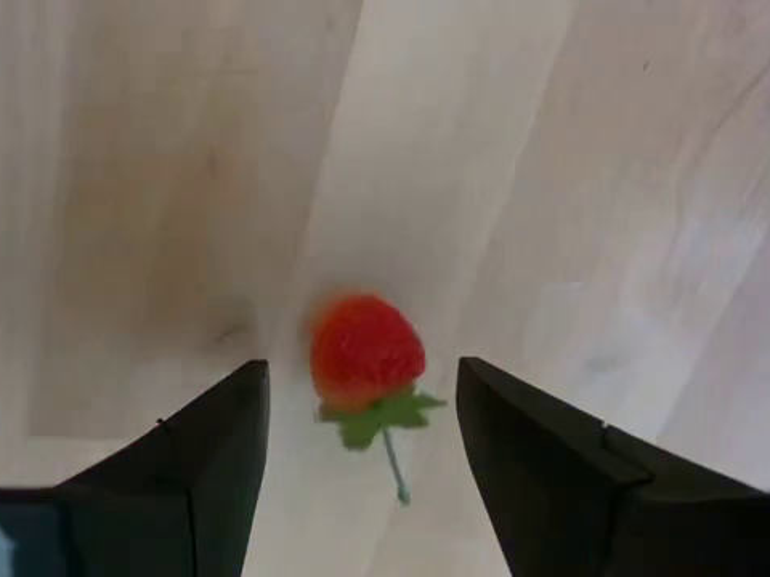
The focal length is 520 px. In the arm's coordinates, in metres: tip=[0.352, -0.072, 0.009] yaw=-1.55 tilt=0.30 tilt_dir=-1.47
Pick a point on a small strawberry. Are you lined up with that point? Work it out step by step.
Small strawberry: pixel (368, 350)
Where the gripper would land: (354, 370)
Offset right in the image ≈ 0.003 m
Offset up in the image ≈ 0.004 m
Image right, in the arm's axes = (cos(yaw), sin(yaw)) = (cos(-1.55), sin(-1.55)) = (0.021, -1.000)
Image up, in the arm's axes = (-sin(yaw), cos(yaw)) = (1.000, 0.021)
Move = offset right × image right + offset up × image up = 0.003 × (0.021, -1.000) + 0.004 × (1.000, 0.021) = (0.004, -0.003) m
Target = tip + move = (0.352, -0.072) + (0.004, -0.003) = (0.356, -0.075) m
Distance to move = √(0.004² + (-0.003)²) = 0.005 m
Lined up (within 0.02 m)? 0.005 < 0.02, so yes
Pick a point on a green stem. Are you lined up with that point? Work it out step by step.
Green stem: pixel (385, 433)
Where the gripper would land: (354, 370)
Offset right in the image ≈ 0.014 m
Offset up in the image ≈ -0.027 m
Image right, in the arm's axes = (cos(yaw), sin(yaw)) = (cos(-1.55), sin(-1.55)) = (0.021, -1.000)
Image up, in the arm's axes = (-sin(yaw), cos(yaw)) = (1.000, 0.021)
Move = offset right × image right + offset up × image up = 0.014 × (0.021, -1.000) + (-0.027) × (1.000, 0.021) = (-0.027, -0.015) m
Target = tip + move = (0.352, -0.072) + (-0.027, -0.015) = (0.325, -0.087) m
Distance to move = √((-0.027)² + (-0.015)²) = 0.031 m
Lined up (within 0.02 m)? 0.031 ≥ 0.02, so no
